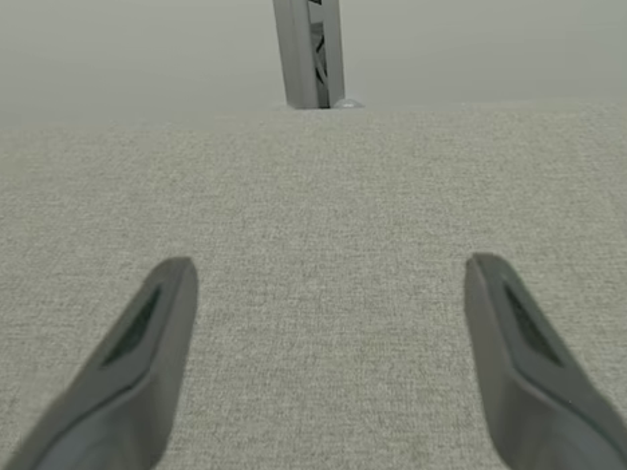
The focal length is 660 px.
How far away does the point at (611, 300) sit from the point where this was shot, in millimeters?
approx. 246 millimeters
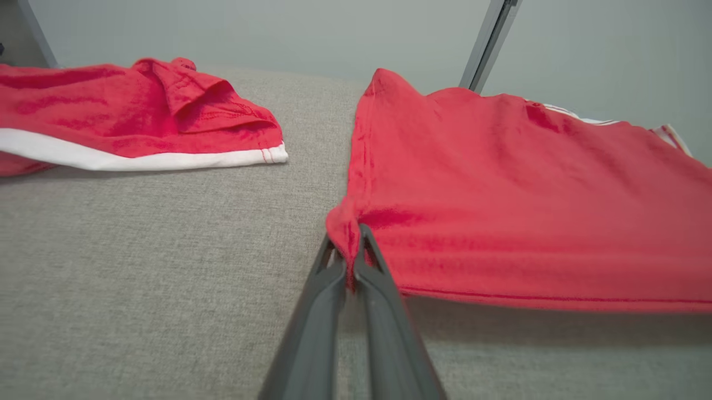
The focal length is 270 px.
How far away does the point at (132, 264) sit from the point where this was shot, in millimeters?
approx. 137 millimeters
